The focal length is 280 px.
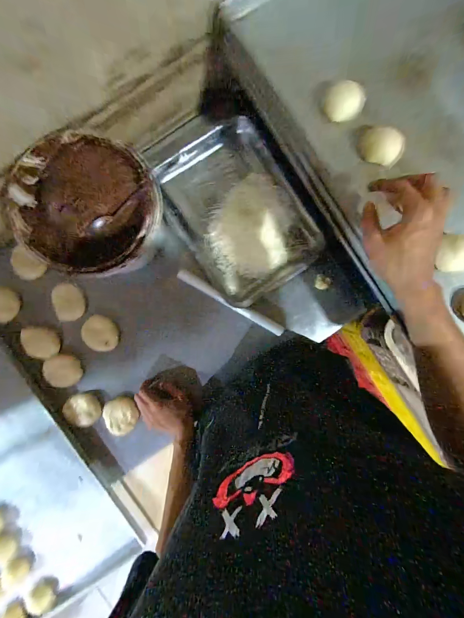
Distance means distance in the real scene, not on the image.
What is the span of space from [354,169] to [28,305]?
679 millimetres

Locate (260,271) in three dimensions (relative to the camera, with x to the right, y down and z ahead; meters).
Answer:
(0.062, -0.081, 0.606)

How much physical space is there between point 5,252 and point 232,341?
0.540 meters

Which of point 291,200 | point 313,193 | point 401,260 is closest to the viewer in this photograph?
point 401,260

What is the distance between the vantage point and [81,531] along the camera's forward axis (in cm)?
63.8

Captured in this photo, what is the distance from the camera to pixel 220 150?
23.37 inches

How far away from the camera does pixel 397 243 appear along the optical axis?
31.4 centimetres

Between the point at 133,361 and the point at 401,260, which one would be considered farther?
the point at 133,361

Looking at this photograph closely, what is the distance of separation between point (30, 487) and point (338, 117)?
94.3cm

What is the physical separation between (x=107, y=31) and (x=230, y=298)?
449 mm

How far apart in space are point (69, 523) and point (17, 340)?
0.435 meters

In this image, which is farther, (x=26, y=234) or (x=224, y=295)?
(x=224, y=295)

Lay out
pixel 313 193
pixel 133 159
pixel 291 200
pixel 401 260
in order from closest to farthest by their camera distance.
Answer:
pixel 401 260, pixel 133 159, pixel 313 193, pixel 291 200

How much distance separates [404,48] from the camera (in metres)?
0.455

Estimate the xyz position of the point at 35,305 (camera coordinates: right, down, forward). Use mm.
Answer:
(-417, -8, 588)

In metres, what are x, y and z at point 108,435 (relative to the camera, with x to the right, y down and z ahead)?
(-0.266, 0.271, 0.597)

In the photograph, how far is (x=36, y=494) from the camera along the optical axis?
0.620 metres

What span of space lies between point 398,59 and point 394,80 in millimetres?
29

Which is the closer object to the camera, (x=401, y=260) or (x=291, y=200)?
(x=401, y=260)

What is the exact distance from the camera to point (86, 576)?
635 millimetres

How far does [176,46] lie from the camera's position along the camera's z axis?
0.437 metres

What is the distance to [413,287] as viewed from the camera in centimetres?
31.0

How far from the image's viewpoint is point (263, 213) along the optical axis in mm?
593
